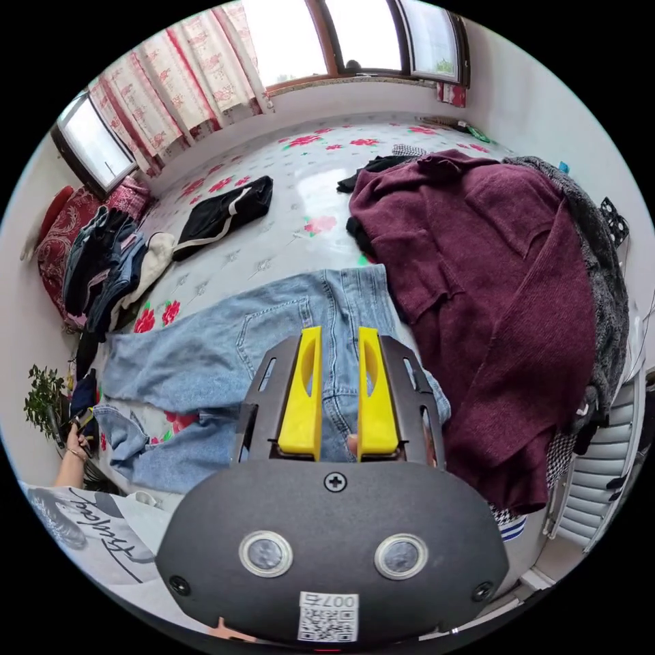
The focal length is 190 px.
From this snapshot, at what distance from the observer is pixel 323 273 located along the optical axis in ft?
1.420

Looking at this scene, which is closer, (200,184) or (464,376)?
(464,376)

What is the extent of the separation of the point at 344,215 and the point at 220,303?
47.2 cm

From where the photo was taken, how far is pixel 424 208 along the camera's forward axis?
1.387 feet

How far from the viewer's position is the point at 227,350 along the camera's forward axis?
42.5cm

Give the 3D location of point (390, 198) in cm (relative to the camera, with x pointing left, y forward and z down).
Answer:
(-19.5, 48.5, -41.9)

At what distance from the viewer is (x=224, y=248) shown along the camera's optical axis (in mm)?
609

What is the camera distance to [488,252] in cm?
31.2

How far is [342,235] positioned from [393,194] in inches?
8.74

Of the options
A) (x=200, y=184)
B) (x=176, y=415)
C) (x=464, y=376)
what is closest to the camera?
(x=464, y=376)

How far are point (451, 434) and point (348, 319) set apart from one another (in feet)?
0.956

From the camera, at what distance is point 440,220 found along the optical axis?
1.274 ft

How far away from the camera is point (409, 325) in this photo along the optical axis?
15.13 inches

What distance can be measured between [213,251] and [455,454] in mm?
922

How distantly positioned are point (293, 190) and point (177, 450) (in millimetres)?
1000

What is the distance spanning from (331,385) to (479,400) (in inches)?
10.40

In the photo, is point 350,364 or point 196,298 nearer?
point 350,364

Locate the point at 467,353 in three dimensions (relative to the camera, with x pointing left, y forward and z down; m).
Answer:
(-0.255, 0.292, 0.034)

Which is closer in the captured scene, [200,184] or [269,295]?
[269,295]

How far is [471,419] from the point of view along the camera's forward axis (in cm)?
24.5

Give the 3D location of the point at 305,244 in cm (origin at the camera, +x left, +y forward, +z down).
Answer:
(6.5, 52.6, -26.4)

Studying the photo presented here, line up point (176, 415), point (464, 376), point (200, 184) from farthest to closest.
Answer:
point (200, 184) → point (176, 415) → point (464, 376)

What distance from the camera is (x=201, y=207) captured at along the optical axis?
0.695m
